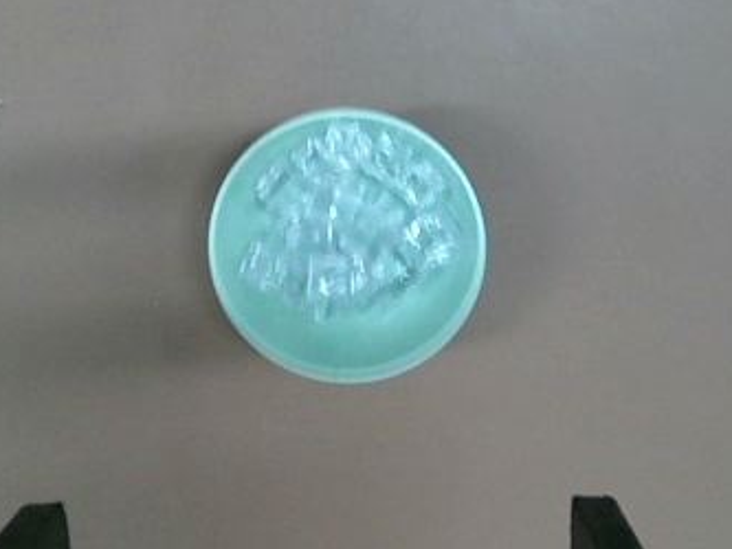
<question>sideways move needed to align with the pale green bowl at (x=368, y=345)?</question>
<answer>9mm to the right, more or less.</answer>
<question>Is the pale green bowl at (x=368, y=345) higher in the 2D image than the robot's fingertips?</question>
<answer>Yes.</answer>
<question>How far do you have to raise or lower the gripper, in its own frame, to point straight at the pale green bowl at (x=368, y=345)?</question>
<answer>It's 44mm down in the gripper's frame.</answer>
